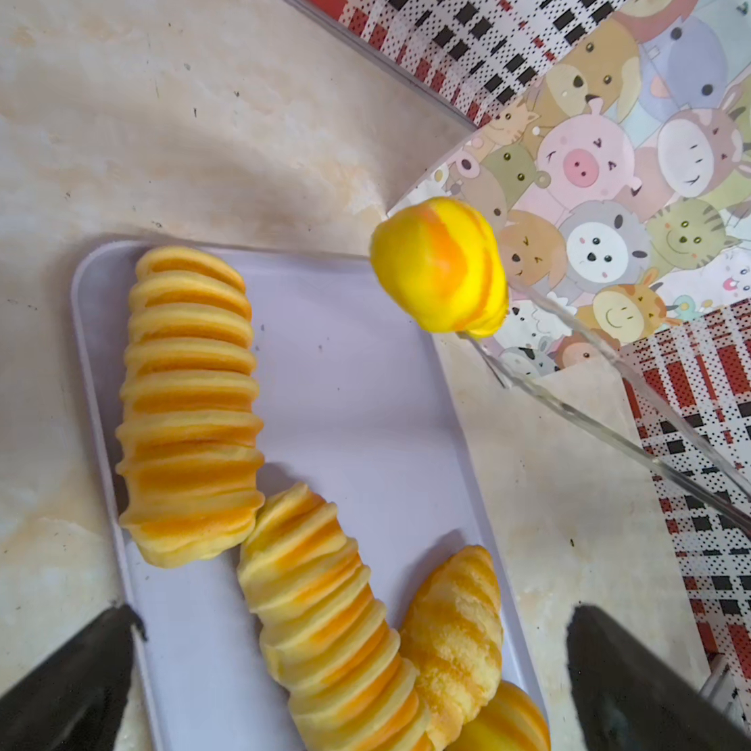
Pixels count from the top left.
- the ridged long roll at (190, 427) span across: 6 centimeters
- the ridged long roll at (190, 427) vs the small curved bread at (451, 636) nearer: The ridged long roll
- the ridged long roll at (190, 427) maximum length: 14 centimeters
